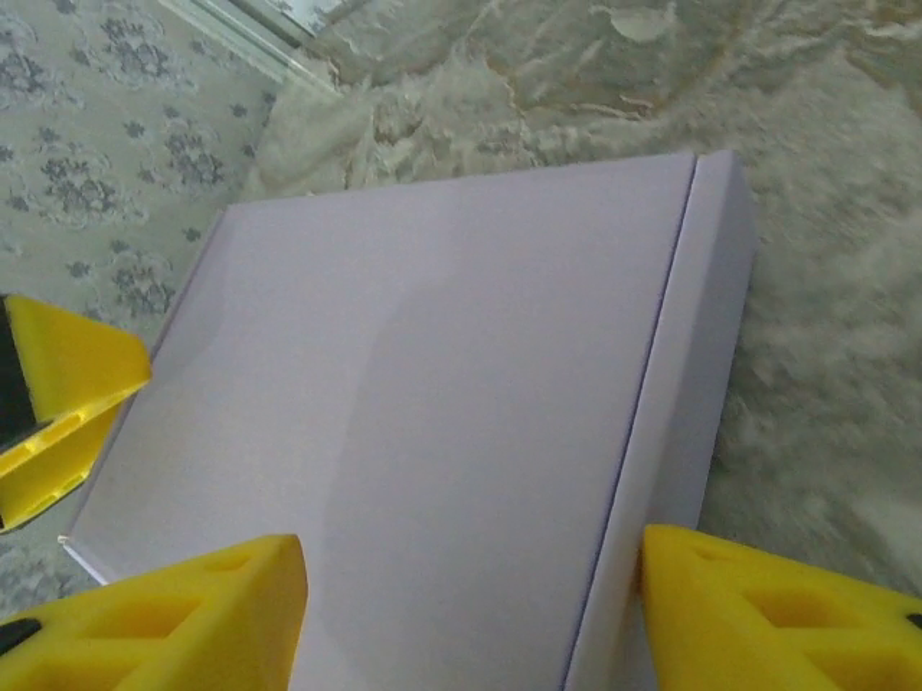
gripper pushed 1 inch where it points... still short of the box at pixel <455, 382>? Yes.
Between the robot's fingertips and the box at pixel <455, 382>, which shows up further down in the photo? The robot's fingertips.
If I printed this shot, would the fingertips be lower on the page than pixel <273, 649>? No.
